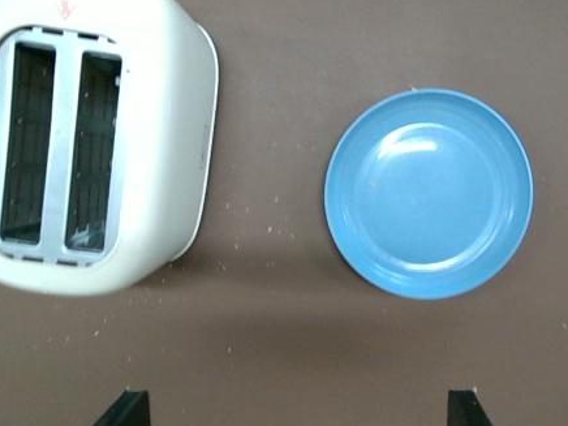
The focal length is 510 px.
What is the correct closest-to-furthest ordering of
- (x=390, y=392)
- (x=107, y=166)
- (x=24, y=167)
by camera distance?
(x=24, y=167)
(x=107, y=166)
(x=390, y=392)

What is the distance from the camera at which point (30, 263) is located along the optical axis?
344 mm

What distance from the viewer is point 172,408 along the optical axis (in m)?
0.524

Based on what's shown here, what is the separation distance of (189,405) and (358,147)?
12.22 inches

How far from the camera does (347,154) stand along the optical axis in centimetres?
47.4

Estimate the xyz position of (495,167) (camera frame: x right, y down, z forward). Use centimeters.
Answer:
(20.5, -4.4, 47.2)

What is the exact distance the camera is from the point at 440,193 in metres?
0.482

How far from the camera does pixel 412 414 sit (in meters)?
0.515

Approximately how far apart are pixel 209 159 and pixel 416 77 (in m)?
0.213

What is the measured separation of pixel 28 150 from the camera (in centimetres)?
36.3

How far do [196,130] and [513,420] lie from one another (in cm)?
43.5

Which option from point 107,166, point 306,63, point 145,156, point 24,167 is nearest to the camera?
point 145,156

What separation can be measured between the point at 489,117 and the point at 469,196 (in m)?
0.077

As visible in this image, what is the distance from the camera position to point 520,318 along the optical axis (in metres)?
0.500

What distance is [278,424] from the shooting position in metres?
0.522

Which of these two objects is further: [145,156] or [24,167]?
[24,167]

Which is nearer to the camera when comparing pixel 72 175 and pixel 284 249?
pixel 72 175

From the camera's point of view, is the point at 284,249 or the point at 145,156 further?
the point at 284,249

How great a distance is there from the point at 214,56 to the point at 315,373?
32.4 cm

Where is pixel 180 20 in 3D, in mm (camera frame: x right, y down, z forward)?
(-70, -132, 353)

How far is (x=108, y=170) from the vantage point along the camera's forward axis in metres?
0.389

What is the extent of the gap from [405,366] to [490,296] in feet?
0.371

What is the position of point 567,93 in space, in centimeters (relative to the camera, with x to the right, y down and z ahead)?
(28.0, -11.9, 47.2)
